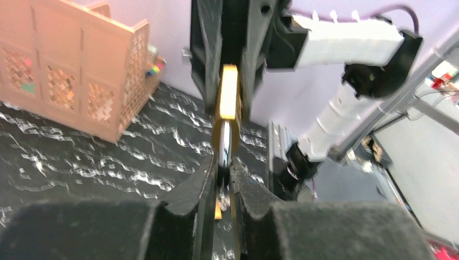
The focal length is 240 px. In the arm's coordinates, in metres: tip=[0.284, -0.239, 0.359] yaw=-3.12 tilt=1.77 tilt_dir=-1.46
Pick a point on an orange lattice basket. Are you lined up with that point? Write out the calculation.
Orange lattice basket: pixel (73, 54)
Going straight down, the gripper lands at: (221, 160)
Error right in the image ~ -0.236 m
Error up in the image ~ 0.310 m
Image right, in the arm's axes = (cos(yaw), sin(yaw)) = (cos(-3.12), sin(-3.12)) = (-1.000, -0.022)
Image up, in the arm's axes = (-sin(yaw), cos(yaw)) = (0.022, -1.000)
Move = error right * image right + error up * image up = -0.236 * (-1.000, -0.022) + 0.310 * (0.022, -1.000) = (0.243, -0.305) m
Goal = tip + move = (0.284, -0.239) + (0.243, -0.305) = (0.527, -0.544) m
Distance to move = sqrt(0.243**2 + (-0.305)**2) = 0.390 m
Lined up (within 0.02 m)? 0.390 >= 0.02, so no
